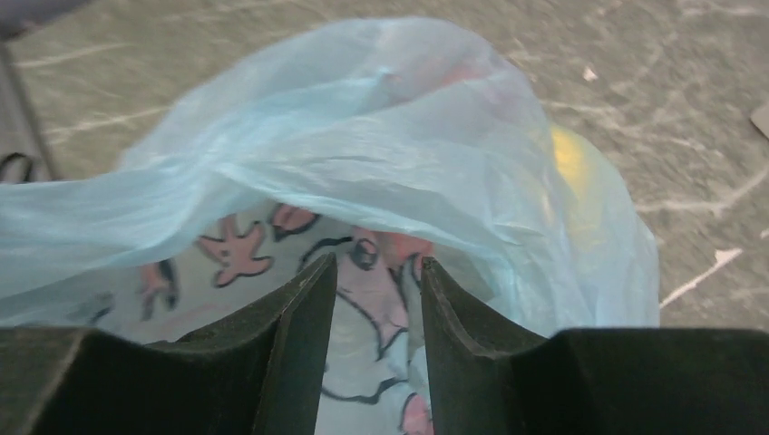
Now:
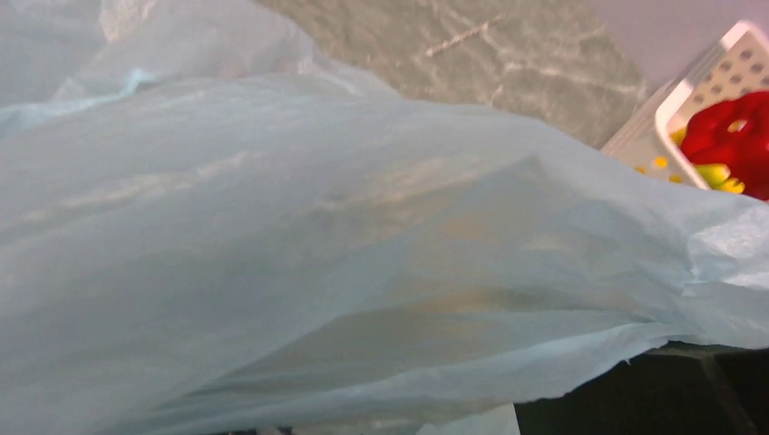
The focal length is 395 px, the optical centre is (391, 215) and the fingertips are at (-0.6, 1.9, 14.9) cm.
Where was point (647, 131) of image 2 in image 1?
out of view
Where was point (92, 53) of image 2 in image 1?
[370, 55]
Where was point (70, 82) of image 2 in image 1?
[358, 70]
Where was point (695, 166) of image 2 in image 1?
out of view
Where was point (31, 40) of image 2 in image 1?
[347, 45]
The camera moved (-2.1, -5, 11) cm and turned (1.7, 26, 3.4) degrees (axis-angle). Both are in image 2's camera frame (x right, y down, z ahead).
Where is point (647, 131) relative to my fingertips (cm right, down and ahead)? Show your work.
Same point in image 1: out of view, so can't triangulate
Depth by eye ≈ 24.8 cm
Right of the camera = (x − centre x) × depth ÷ focal length = (647 − 391) × 24.8 ÷ 395 = 16.1 cm
Down from the camera = (y − centre y) × depth ÷ focal length = (131 − 215) × 24.8 ÷ 395 = -5.3 cm
From the fingertips = (right, down, depth) − fingertips = (16.1, -5.3, 24.8) − (-0.6, 1.9, 14.9) = (16.7, -7.2, 9.9) cm
Is that point where the fingertips would close? no
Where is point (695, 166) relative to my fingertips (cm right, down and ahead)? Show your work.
Same point in image 1: out of view, so can't triangulate
Depth by eye ≈ 28.2 cm
Right of the camera ≈ 22.1 cm
Down from the camera ≈ -3.6 cm
From the fingertips = (right, down, depth) − fingertips = (22.1, -3.6, 28.2) − (-0.6, 1.9, 14.9) = (22.7, -5.5, 13.3) cm
Is that point where the fingertips would close? no
